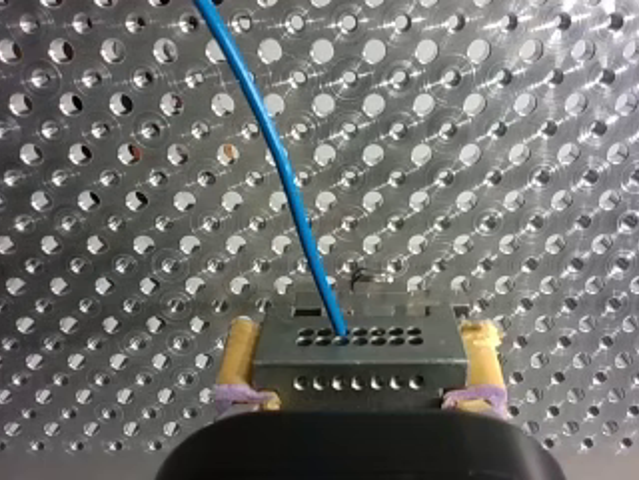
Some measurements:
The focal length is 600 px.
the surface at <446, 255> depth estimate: 28 cm.
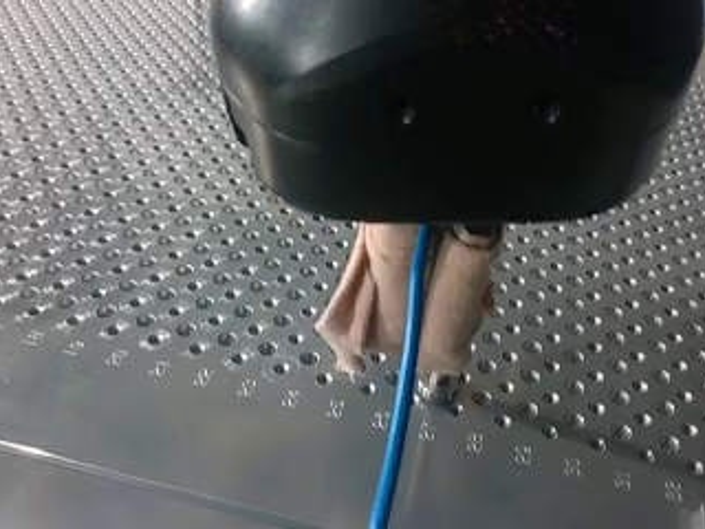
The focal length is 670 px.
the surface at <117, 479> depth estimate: 25 cm.
